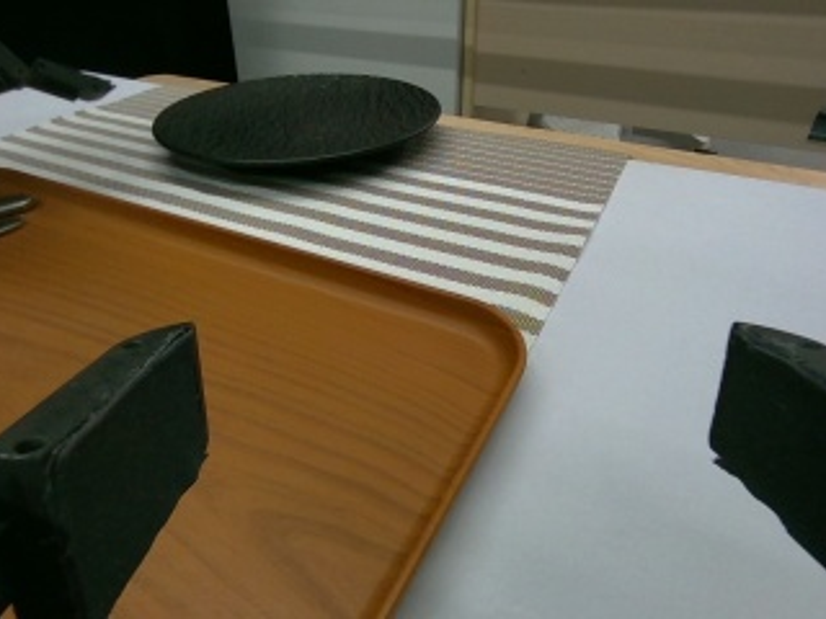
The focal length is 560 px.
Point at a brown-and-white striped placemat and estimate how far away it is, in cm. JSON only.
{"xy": [465, 215], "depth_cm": 32.3}
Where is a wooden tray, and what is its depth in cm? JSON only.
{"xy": [365, 367], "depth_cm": 21.6}
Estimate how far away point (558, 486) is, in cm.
17.4
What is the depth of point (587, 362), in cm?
22.0
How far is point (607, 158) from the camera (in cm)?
39.3
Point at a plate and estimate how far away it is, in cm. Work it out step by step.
Position in the image: (287, 122)
Edges: (153, 129), (439, 111)
Apparent size = √((439 - 153)² + (129 - 111)²) = 287 px
True size ≈ 20.3 cm
Depth = focal length × true size / apparent size = 560 × 20.3 / 287 = 39.6 cm
